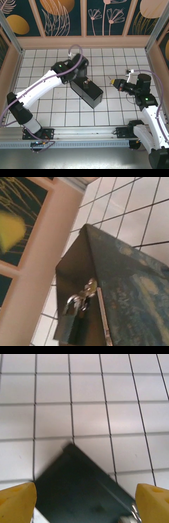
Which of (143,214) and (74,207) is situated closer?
(143,214)

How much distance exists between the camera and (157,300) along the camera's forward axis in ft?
0.913

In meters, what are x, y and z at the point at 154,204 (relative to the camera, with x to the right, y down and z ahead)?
(0.152, -0.124, 0.516)

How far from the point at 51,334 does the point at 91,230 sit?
1.472 ft

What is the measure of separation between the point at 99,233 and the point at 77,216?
1.825ft

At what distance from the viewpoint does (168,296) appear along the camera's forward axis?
0.310 meters

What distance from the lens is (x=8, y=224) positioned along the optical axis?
22.6 centimetres

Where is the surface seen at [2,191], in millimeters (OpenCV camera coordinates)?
(-274, -235, 842)

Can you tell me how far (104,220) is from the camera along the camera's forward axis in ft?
2.239

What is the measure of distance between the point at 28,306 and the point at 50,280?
11.9 cm

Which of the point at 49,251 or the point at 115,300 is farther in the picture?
the point at 49,251

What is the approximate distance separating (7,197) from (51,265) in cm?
27.8

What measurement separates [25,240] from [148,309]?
0.687 m

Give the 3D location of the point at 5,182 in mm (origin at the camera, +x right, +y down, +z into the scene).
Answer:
(-265, -266, 850)

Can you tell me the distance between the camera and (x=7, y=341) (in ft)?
2.679

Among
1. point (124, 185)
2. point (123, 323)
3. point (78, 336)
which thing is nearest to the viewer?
point (123, 323)

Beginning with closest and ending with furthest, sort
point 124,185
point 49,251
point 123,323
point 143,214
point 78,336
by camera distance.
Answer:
point 123,323 → point 78,336 → point 143,214 → point 124,185 → point 49,251

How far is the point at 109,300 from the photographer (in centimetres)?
21.9

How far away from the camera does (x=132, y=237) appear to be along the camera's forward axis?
53.3cm

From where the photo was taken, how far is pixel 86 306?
0.237 metres

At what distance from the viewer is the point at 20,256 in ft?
2.805

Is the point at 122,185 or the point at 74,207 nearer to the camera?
the point at 122,185

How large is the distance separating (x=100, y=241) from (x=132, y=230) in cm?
25.7
